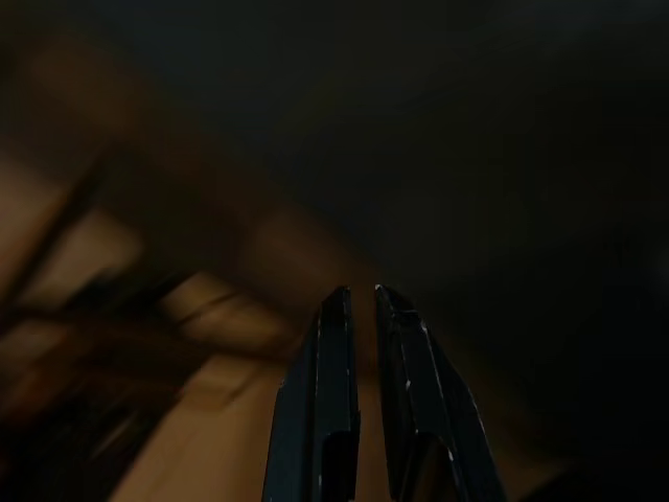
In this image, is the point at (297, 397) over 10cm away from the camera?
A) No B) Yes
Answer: A) No
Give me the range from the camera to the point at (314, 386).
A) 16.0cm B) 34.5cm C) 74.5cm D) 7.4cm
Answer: D) 7.4cm
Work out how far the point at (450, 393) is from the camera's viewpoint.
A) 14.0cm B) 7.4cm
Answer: B) 7.4cm
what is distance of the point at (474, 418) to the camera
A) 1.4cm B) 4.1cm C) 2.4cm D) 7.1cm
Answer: D) 7.1cm
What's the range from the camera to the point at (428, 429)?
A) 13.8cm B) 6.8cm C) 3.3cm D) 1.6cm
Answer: B) 6.8cm
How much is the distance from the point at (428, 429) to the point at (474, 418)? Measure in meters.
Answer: 0.009m
